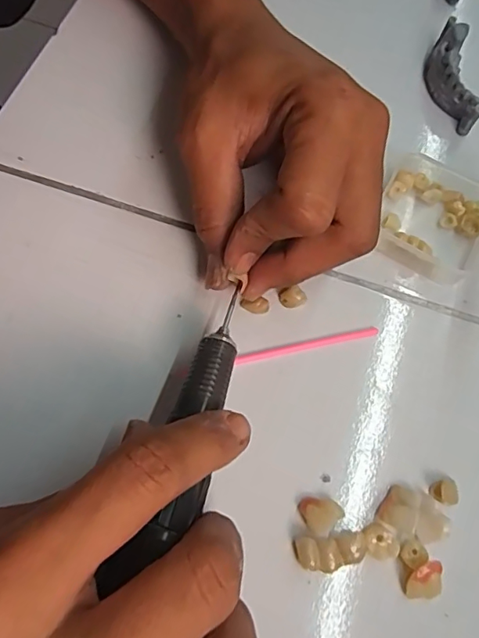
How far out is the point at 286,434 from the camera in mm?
227

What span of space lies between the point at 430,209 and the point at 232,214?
11.6cm

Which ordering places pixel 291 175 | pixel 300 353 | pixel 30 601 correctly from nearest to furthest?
pixel 30 601 → pixel 291 175 → pixel 300 353

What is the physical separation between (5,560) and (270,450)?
0.12 meters

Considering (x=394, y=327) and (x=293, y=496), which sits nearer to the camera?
(x=293, y=496)

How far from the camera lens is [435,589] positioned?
206mm

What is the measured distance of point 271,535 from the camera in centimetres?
21.3

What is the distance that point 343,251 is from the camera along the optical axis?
0.21m

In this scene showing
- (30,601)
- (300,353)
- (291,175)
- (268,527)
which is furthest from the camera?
(300,353)

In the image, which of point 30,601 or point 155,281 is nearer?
point 30,601

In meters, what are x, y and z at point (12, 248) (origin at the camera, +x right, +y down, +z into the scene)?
(-0.112, -0.036, 0.246)

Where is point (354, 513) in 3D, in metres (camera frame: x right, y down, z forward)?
(0.047, 0.077, 0.218)

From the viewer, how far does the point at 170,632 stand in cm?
13.9

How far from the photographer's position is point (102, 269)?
24.8 cm

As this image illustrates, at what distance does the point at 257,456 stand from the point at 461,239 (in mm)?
152

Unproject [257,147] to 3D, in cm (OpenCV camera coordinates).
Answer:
(0.8, -7.7, 21.8)

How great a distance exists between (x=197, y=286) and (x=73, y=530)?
0.13 meters

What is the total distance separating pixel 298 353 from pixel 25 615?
0.480ft

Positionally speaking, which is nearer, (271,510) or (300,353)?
(271,510)

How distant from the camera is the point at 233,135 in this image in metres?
0.21

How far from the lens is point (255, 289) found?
223 mm

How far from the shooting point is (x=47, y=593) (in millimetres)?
130

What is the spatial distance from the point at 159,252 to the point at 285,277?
0.07 meters
